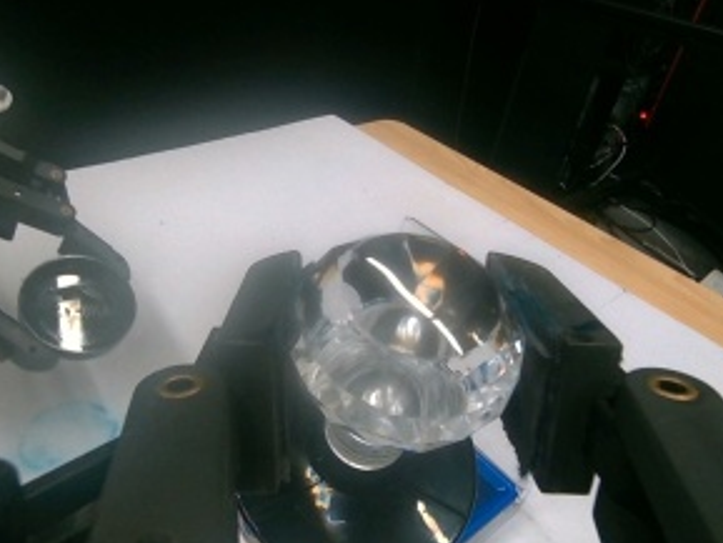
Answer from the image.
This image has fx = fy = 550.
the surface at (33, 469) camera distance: 26 centimetres
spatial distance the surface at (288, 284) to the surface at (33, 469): 25 centimetres
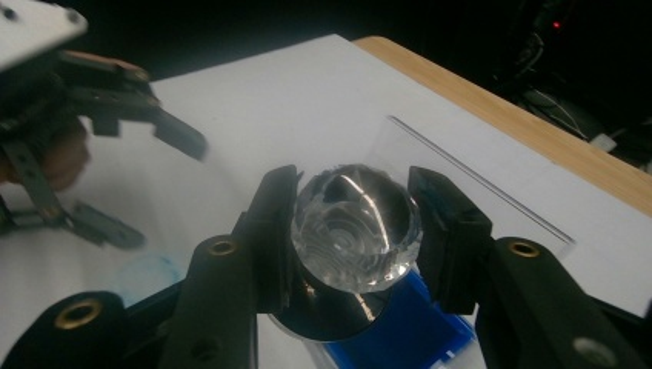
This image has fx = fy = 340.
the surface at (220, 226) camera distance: 28 centimetres
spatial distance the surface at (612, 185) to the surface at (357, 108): 29 centimetres
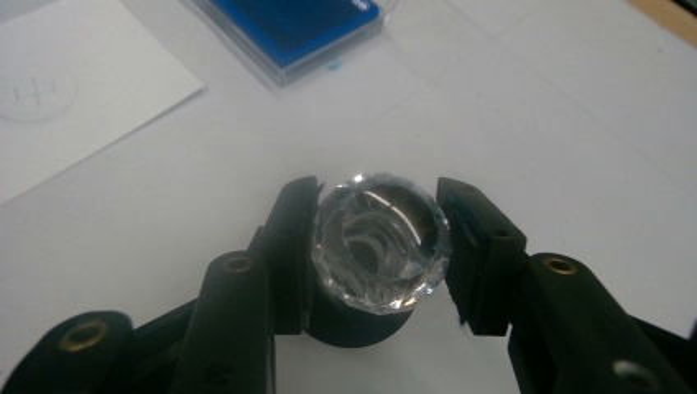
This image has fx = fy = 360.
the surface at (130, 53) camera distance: 21 centimetres
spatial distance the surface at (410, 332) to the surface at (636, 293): 13 centimetres
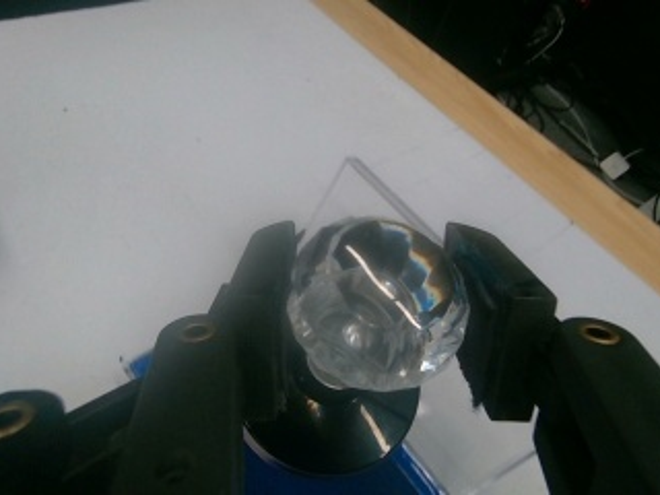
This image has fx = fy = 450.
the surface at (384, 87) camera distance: 40 centimetres
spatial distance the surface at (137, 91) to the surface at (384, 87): 21 centimetres
